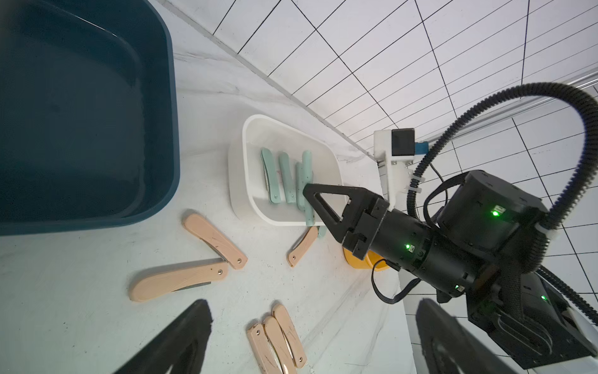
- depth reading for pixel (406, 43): 449 millimeters
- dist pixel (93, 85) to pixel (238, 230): 224 millimeters
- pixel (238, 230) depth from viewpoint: 321 millimeters
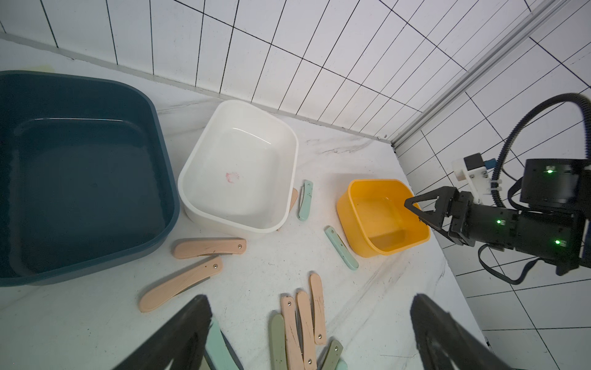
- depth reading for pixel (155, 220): 292 millimeters
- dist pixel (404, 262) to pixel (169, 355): 542 millimeters
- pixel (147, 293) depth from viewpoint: 249 millimeters
